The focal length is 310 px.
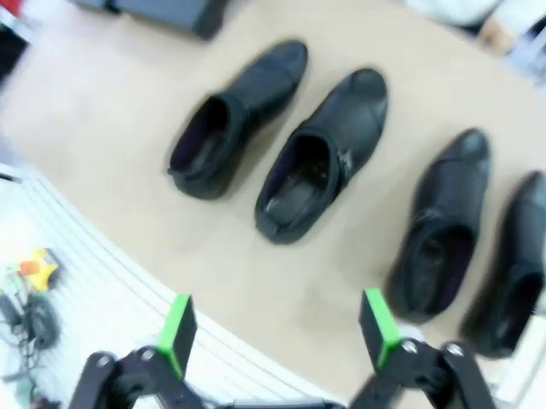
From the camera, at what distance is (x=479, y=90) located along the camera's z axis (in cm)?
37.3

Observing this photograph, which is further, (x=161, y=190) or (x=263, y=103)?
(x=161, y=190)

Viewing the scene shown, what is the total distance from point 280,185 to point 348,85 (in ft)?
0.537

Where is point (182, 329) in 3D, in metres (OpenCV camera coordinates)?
(-0.037, 0.049, 0.119)

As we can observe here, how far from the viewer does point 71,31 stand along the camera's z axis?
20.81 inches

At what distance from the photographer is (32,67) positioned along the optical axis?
543 millimetres

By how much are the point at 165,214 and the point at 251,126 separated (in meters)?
0.185

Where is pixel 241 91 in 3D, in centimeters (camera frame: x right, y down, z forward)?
(-3.6, -14.0, 34.7)

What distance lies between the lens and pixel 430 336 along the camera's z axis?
1.162 feet

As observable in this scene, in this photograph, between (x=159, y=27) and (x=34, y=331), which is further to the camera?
(x=34, y=331)

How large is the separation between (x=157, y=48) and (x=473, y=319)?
64.2 centimetres

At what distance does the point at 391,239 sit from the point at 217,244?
0.231 meters

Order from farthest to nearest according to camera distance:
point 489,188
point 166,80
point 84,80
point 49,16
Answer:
1. point 49,16
2. point 84,80
3. point 166,80
4. point 489,188

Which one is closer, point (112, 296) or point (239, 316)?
point (239, 316)

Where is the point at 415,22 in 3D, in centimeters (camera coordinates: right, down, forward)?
(23.1, -30.3, 39.8)

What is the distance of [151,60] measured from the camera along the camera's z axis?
0.469m

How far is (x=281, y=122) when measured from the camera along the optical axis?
41.8cm

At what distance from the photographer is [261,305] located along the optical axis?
1.310 ft

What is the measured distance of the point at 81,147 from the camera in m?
0.478

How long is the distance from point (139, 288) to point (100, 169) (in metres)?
0.255

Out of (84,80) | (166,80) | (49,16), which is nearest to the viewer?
(166,80)

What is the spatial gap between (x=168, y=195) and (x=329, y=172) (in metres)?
0.237

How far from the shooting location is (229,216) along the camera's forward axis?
418 millimetres
